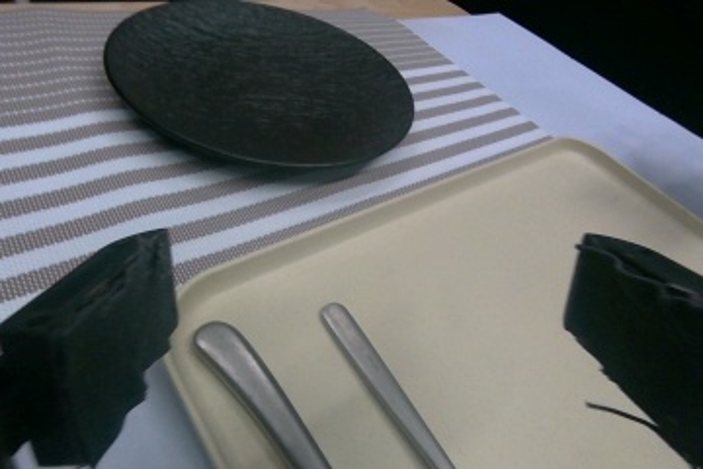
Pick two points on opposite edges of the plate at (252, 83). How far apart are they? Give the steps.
Real size ~ 20.2 cm
Edge pixels: (105, 58), (413, 110)
Size in the image = sqrt((413 - 105)**2 + (110 - 58)**2) = 312 px
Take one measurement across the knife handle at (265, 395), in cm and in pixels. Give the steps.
Real size ~ 1.4 cm
Edge pixels: (249, 409), (278, 386)
Size in the image = sqrt((278 - 249)**2 + (409 - 386)**2) = 37 px
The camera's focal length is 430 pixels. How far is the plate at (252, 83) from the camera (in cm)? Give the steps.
Distance = focal length * real size / size in the image = 430 * 20.2 / 312 = 27.8 cm
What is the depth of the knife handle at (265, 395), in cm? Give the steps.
Distance = focal length * real size / size in the image = 430 * 1.4 / 37 = 16.3 cm
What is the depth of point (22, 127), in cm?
23.2
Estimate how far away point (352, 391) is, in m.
0.177
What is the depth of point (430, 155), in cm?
31.5
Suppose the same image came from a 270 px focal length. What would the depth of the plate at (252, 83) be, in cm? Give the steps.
Distance = focal length * real size / size in the image = 270 * 20.2 / 312 = 17.5 cm
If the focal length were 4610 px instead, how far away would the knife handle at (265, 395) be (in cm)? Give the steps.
Distance = focal length * real size / size in the image = 4610 * 1.4 / 37 = 174.4 cm
